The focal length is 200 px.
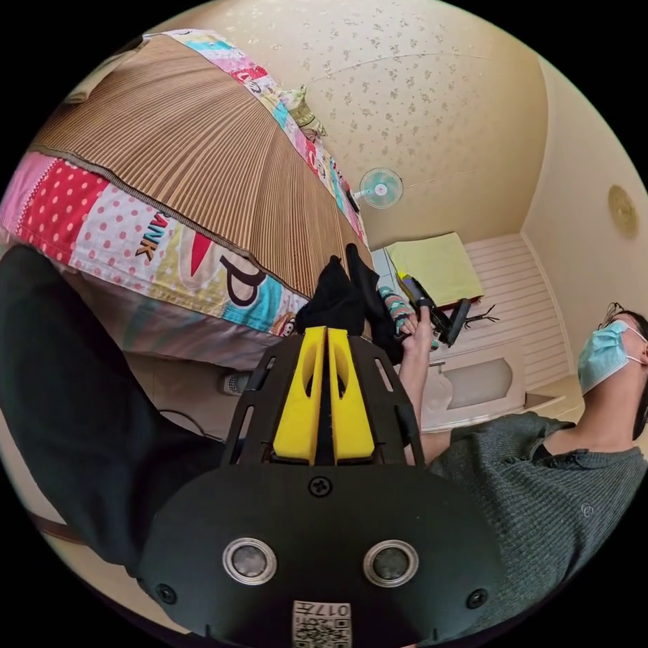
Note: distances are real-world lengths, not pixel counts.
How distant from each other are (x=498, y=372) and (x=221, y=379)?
8.999 ft

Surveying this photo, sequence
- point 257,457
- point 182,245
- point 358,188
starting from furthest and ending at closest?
point 358,188
point 182,245
point 257,457

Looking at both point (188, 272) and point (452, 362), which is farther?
point (452, 362)

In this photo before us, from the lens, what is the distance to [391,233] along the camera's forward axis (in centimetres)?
219.8

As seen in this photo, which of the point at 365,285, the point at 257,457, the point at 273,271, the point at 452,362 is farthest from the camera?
the point at 452,362

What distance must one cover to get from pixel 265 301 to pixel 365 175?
163.2 centimetres

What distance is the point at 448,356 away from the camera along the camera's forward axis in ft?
6.80

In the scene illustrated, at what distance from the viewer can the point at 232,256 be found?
0.946ft

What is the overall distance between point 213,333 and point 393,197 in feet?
5.62

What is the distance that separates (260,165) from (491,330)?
2724 millimetres

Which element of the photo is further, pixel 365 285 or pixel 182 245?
pixel 365 285

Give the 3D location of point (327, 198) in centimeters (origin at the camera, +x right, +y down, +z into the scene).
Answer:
(1.5, -67.0, 93.0)

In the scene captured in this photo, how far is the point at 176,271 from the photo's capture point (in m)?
0.21

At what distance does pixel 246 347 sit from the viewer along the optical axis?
0.43 m

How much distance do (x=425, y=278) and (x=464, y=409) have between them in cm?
166.1

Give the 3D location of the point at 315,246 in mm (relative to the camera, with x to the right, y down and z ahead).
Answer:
(-28, -258, 626)

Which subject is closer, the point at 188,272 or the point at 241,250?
the point at 188,272

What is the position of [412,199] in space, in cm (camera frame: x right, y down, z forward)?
(92.0, -132.8, 172.5)

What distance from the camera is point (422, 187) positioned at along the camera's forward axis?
157.8 cm

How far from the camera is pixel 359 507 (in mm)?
38

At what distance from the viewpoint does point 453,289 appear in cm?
203.0

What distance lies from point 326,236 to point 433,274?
75.13 inches

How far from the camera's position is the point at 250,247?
32.6 cm
